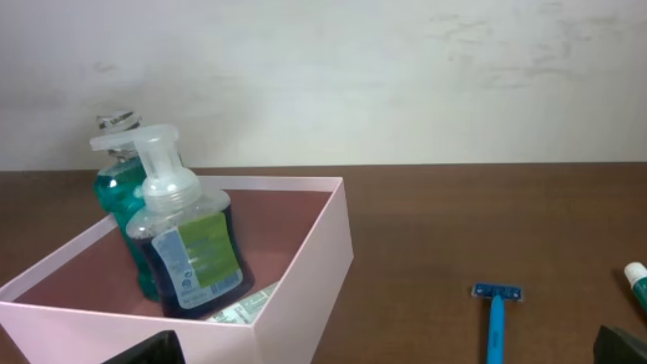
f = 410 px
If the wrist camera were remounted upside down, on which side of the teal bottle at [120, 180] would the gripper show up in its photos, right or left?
left
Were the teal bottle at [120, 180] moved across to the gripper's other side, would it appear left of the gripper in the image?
no
